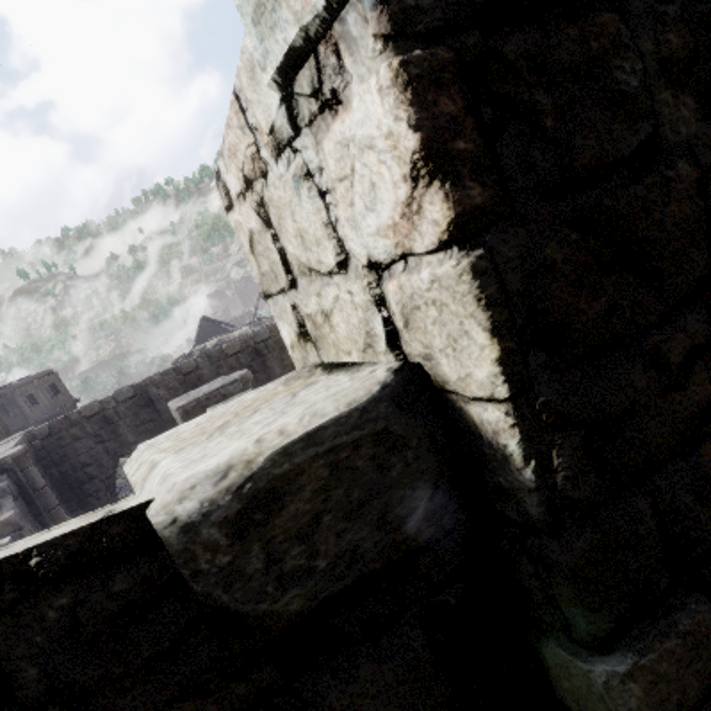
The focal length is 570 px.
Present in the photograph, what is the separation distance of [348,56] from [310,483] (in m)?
0.85

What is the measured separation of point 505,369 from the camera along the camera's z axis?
114cm

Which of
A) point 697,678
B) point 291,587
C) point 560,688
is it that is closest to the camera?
point 291,587

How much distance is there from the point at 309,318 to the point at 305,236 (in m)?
0.34

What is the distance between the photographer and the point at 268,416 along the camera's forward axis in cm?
143

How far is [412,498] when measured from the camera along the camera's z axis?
136cm

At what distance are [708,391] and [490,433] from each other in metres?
0.56

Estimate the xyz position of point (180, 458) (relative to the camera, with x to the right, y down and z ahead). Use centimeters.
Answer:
(-42, 25, 136)

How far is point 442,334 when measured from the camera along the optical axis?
1249 millimetres

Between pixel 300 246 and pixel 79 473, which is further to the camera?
pixel 79 473

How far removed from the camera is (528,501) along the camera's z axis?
1.23m

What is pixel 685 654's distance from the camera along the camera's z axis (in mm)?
1306

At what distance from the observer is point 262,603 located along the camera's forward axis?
122 cm

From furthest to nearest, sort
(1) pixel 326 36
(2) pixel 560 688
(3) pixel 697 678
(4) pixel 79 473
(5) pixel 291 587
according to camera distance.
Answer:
(4) pixel 79 473 > (2) pixel 560 688 > (3) pixel 697 678 > (5) pixel 291 587 > (1) pixel 326 36

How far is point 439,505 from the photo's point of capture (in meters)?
1.39

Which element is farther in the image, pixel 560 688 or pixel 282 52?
pixel 560 688

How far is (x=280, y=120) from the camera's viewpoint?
1.48 metres

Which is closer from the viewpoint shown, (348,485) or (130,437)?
(348,485)

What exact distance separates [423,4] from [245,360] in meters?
20.7

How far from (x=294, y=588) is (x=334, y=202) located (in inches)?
35.9

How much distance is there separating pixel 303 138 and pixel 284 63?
6.7 inches

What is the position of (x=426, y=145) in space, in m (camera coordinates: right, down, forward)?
(0.13, -0.37, 1.07)

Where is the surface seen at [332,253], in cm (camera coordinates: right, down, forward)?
(-6, -26, 155)
